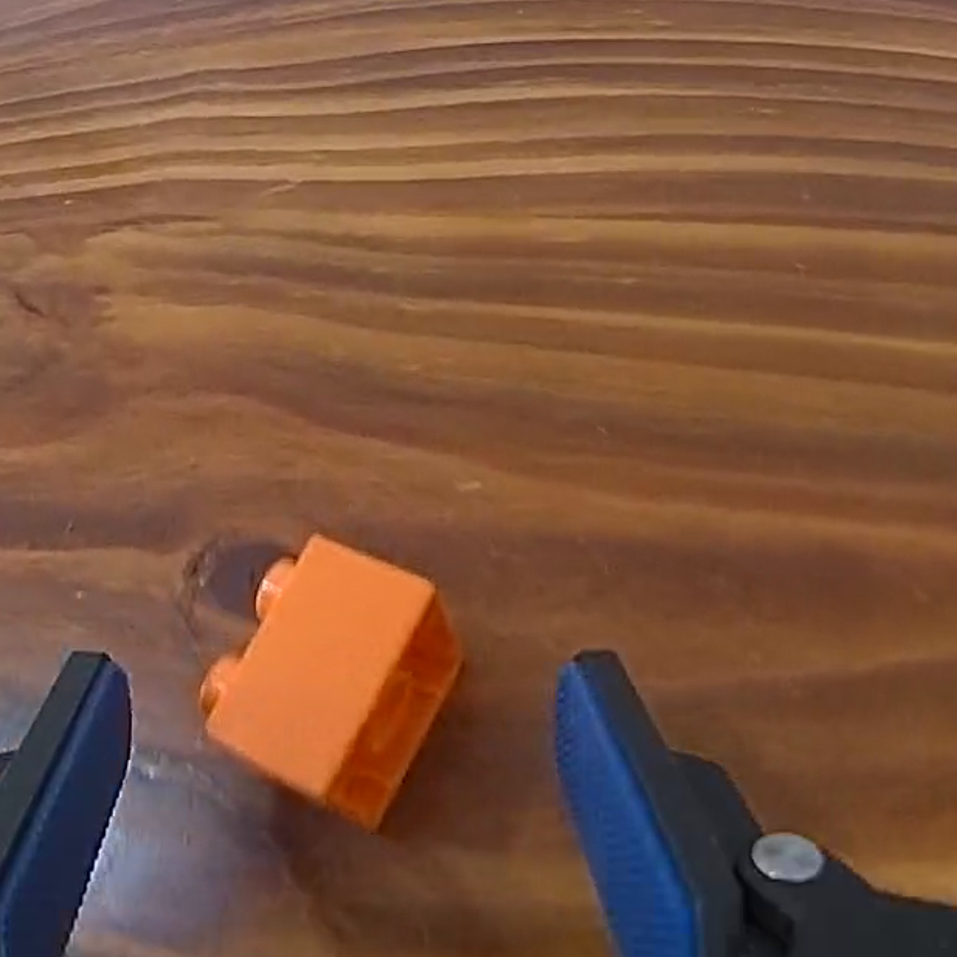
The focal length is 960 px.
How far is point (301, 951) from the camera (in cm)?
12.7
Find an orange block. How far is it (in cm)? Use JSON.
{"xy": [343, 675], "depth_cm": 11.6}
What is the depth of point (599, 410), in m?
0.162
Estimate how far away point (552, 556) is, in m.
0.151
